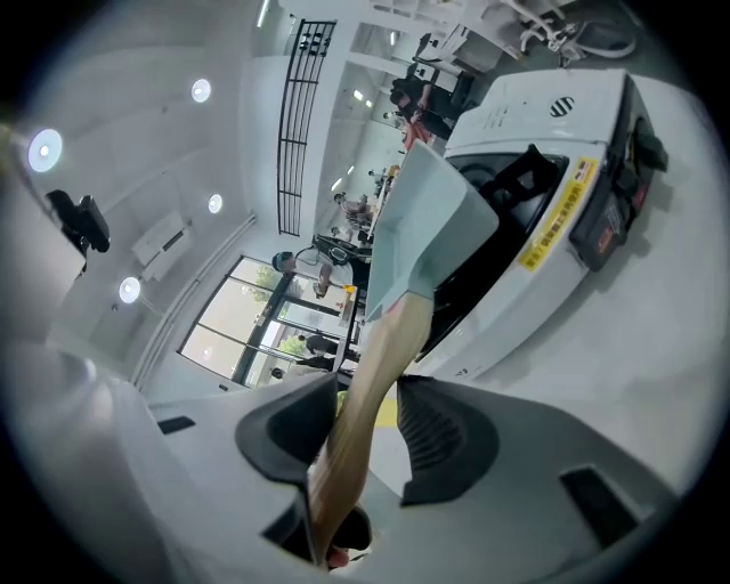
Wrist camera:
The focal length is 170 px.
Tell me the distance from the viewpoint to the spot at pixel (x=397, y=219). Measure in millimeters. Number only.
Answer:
278
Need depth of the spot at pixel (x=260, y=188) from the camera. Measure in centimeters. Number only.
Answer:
431.5
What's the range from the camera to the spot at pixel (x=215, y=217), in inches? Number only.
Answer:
147.9
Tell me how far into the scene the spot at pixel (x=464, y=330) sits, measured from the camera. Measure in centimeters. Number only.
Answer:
12.7
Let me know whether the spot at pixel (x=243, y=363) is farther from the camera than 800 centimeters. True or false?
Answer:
false
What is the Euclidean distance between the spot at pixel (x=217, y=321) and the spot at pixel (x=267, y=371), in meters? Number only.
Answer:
1.945
